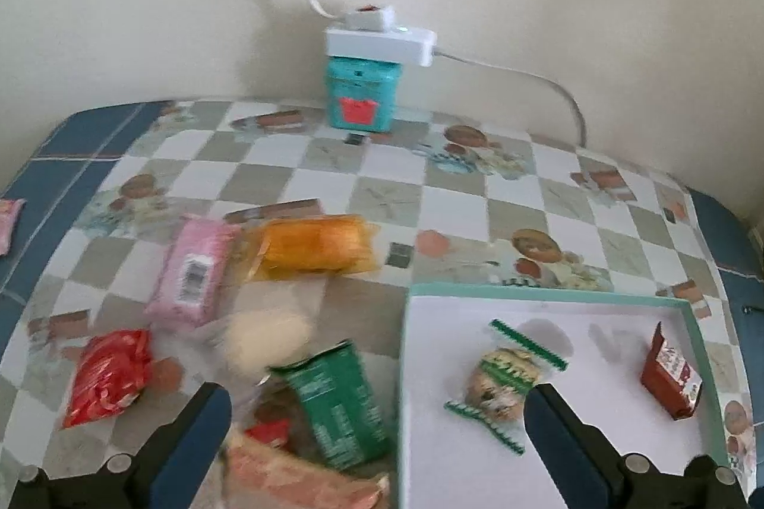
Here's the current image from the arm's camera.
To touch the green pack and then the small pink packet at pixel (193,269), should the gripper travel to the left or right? Left.
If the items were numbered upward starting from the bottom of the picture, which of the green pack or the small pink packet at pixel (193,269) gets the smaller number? The green pack.
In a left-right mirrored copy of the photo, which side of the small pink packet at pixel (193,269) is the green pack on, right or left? Left.
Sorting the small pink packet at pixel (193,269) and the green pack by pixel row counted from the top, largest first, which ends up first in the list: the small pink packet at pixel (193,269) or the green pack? The green pack.
